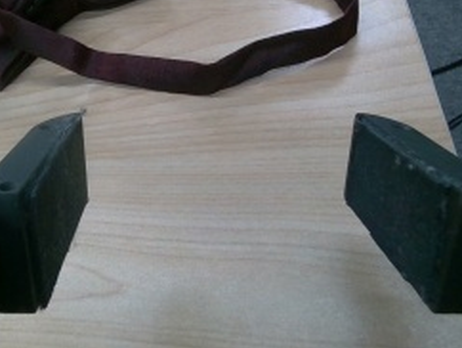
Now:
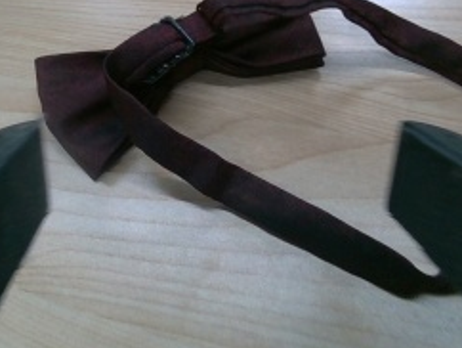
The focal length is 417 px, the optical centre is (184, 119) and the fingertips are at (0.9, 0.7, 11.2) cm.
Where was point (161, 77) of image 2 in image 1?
[38, 7]
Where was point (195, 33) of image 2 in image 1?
out of view
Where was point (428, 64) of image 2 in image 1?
out of view
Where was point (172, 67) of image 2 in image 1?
[46, 0]
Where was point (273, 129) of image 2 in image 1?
[129, 31]
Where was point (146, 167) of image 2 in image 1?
[38, 74]
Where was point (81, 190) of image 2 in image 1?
out of view
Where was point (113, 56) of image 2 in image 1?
out of view
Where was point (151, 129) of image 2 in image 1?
[25, 31]
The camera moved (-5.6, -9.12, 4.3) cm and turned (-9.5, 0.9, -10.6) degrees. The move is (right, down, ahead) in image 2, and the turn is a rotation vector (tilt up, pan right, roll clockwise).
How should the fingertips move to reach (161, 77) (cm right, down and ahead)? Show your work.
Match in image 1: (38, 7)
Lens distortion: small
Corrected for the turn = (38, 7) rotated by (9.5, -0.9, 10.6) degrees = (52, -100)
Disparity in y = -100 - 77 = -177 px
Pixels from centre = -100 - 119 = -219 px
Depth = (focal length * move down - pixels from centre * move ahead) / disparity = (417 * (-9.12) - (-219) * 4.3) / (-177) = (-3803.04 - (-941.7)) / (-177) = -2861.34 / (-177) = 16.2 cm
Right of the camera = (x - centre x) * depth / focal length = (161 - 184) * 16.2 / 417 = -0.9 cm
Down from the camera = (y - centre y) * depth / focal length = (77 - 119) * 16.2 / 417 = -1.6 cm
From the fingertips = (right, down, depth) - fingertips = (-0.9, -1.6, 16.2) - (0.9, 0.7, 11.2) = (-1.8, -2.3, 5.0) cm
Between the fingers? no
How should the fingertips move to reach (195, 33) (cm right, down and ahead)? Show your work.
Match in image 1: out of view, so can't triangulate
Depth by eye ~ 16.7 cm
Right of the camera = (x - centre x) * depth / focal length = (195 - 184) * 16.7 / 417 = 0.4 cm
Down from the camera = (y - centre y) * depth / focal length = (33 - 119) * 16.7 / 417 = -3.4 cm
From the fingertips = (right, down, depth) - fingertips = (0.4, -3.4, 16.7) - (0.9, 0.7, 11.2) = (-0.5, -4.1, 5.5) cm
Between the fingers? no
